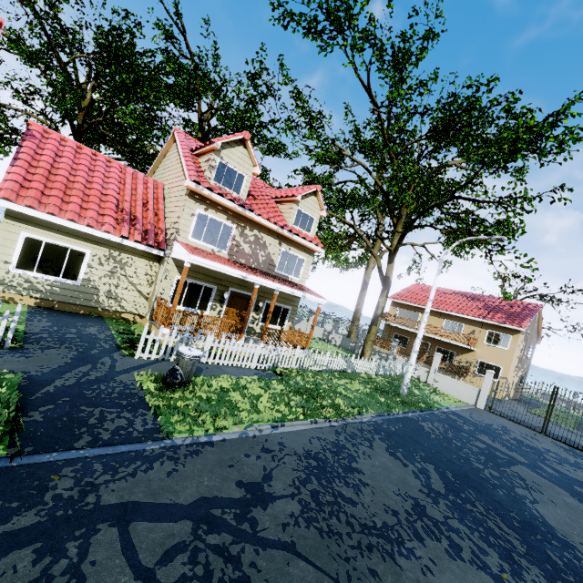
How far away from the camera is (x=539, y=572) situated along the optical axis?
4.99 metres

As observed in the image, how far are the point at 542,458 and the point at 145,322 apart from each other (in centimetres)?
1724

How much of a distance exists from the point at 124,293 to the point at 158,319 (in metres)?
2.08

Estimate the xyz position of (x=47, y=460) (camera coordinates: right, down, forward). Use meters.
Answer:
(-3.51, 2.44, 4.20)

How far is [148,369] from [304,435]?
15.4ft

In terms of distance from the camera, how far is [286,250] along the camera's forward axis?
1608cm

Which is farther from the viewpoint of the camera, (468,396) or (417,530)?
(468,396)

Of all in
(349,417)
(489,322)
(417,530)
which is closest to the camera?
(417,530)

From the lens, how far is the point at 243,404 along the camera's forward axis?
782 centimetres

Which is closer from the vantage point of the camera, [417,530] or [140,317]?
[417,530]

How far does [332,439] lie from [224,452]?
127 inches

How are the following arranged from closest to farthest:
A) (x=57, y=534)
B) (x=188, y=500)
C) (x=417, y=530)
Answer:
(x=57, y=534) → (x=188, y=500) → (x=417, y=530)

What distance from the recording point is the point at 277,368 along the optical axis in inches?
484

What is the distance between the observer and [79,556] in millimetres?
3064

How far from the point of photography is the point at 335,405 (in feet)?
33.2

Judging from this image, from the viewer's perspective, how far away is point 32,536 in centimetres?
312

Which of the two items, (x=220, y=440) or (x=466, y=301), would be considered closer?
(x=220, y=440)

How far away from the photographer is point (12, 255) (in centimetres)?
973

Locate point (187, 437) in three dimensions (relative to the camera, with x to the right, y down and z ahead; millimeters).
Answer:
(-2077, 2911, 5805)

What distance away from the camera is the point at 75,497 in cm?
372

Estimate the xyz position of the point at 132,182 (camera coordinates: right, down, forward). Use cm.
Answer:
(-741, -508, 1359)

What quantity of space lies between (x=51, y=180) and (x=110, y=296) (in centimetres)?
460

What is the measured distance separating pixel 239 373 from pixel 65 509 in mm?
7011
